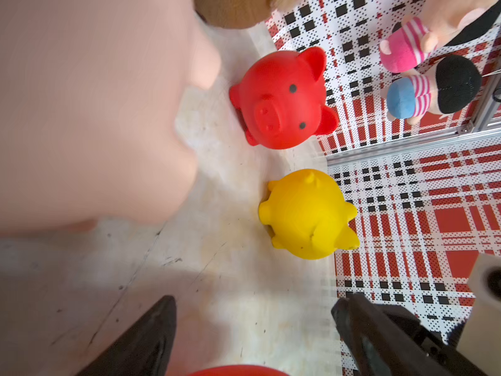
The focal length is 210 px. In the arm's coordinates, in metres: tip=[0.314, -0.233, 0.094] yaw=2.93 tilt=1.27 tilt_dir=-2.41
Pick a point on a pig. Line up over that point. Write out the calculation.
Pig: at (278, 97)
Where the gripper would land: (143, 300)
Offset right in the image ≈ 0.055 m
Offset up in the image ≈ 0.170 m
Image right, in the arm's axes = (cos(yaw), sin(yaw)) = (cos(2.93), sin(2.93)) = (-0.978, 0.210)
Image up, in the arm's axes = (-sin(yaw), cos(yaw)) = (-0.210, -0.978)
Move = offset right × image right + offset up × image up = 0.055 × (-0.978, 0.210) + 0.170 × (-0.210, -0.978) = (-0.089, -0.155) m
Target = tip + move = (0.314, -0.233) + (-0.089, -0.155) = (0.225, -0.388) m
Distance to move = √((-0.089)² + (-0.155)²) = 0.179 m
Lined up to begin with (within 0.02 m)? 0.179 ≥ 0.02, so no
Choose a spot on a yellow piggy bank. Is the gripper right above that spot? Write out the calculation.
Yellow piggy bank: at (307, 212)
Where the gripper would land: (143, 300)
Offset right in the image ≈ 0.140 m
Offset up in the image ≈ 0.081 m
Image right, in the arm's axes = (cos(yaw), sin(yaw)) = (cos(2.93), sin(2.93)) = (-0.978, 0.210)
Image up, in the arm's axes = (-sin(yaw), cos(yaw)) = (-0.210, -0.978)
Move = offset right × image right + offset up × image up = 0.140 × (-0.978, 0.210) + 0.081 × (-0.210, -0.978) = (-0.154, -0.050) m
Target = tip + move = (0.314, -0.233) + (-0.154, -0.050) = (0.160, -0.283) m
Distance to move = √((-0.154)² + (-0.050)²) = 0.162 m
Lined up (within 0.02 m)? 0.162 ≥ 0.02, so no
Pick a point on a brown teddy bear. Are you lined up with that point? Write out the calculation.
Brown teddy bear: at (224, 13)
Where the gripper would land: (143, 300)
Offset right in the image ≈ -0.004 m
Offset up in the image ≈ 0.231 m
Image right, in the arm's axes = (cos(yaw), sin(yaw)) = (cos(2.93), sin(2.93)) = (-0.978, 0.210)
Image up, in the arm's axes = (-sin(yaw), cos(yaw)) = (-0.210, -0.978)
Move = offset right × image right + offset up × image up = -0.004 × (-0.978, 0.210) + 0.231 × (-0.210, -0.978) = (-0.045, -0.227) m
Target = tip + move = (0.314, -0.233) + (-0.045, -0.227) = (0.269, -0.460) m
Distance to move = √((-0.045)² + (-0.227)²) = 0.231 m
Lined up (within 0.02 m)? 0.231 ≥ 0.02, so no
